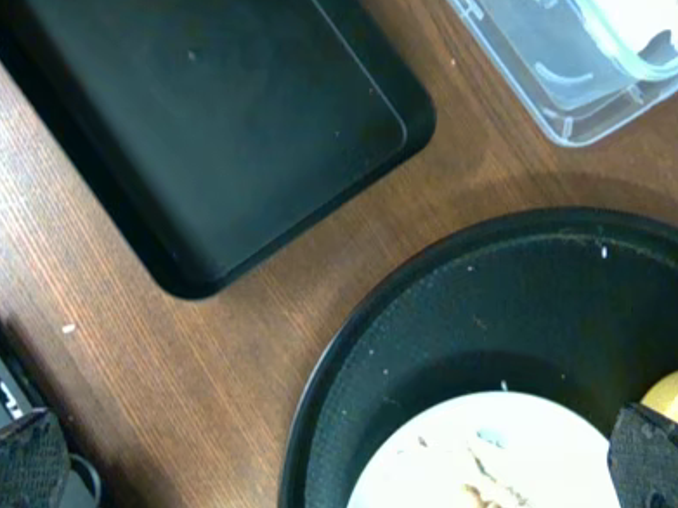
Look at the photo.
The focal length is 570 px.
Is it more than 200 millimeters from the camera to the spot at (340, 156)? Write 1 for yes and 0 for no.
1
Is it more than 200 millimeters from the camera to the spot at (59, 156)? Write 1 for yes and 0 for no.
1
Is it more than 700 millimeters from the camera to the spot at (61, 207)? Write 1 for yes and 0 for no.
0
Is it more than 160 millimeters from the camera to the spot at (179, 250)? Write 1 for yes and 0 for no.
1
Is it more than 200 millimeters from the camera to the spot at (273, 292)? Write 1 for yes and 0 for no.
1
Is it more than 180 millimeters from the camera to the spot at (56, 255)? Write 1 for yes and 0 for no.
1
